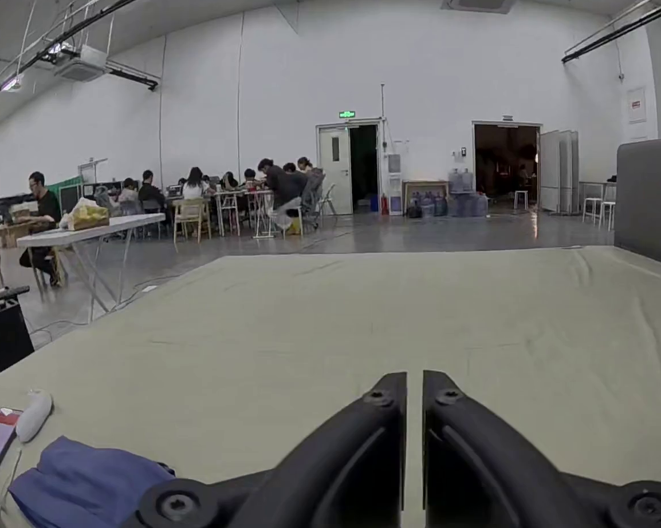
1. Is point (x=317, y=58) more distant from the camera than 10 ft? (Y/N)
Y
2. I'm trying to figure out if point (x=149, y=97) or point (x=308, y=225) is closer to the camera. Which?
Point (x=308, y=225), I think.
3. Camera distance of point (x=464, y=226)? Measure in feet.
17.1 ft from the camera.
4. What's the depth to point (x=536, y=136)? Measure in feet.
The camera is 19.5 ft from point (x=536, y=136).
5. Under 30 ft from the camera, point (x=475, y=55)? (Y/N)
Y
